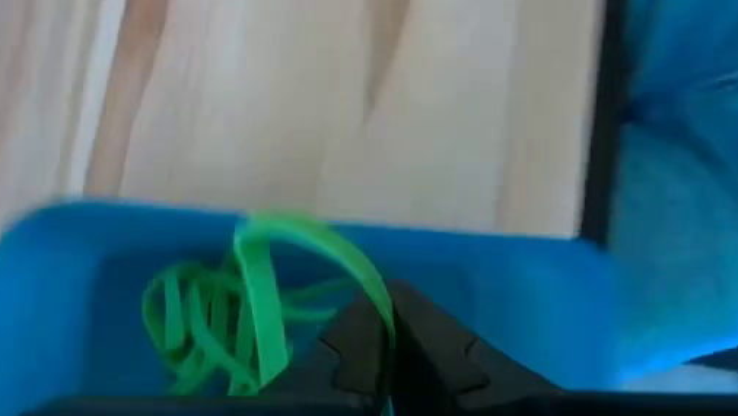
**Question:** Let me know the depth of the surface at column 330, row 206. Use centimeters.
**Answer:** Looks like 20 cm.

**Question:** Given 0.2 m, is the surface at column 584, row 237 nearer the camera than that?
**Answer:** no

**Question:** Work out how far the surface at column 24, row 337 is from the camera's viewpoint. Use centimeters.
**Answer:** Looks like 12 cm.

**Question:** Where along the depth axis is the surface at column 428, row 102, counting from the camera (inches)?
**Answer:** The camera is 9 in from the surface at column 428, row 102.

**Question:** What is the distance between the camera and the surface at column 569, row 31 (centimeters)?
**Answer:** About 26 cm.

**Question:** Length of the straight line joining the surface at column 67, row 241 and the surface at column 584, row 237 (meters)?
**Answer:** About 0.23 m apart.

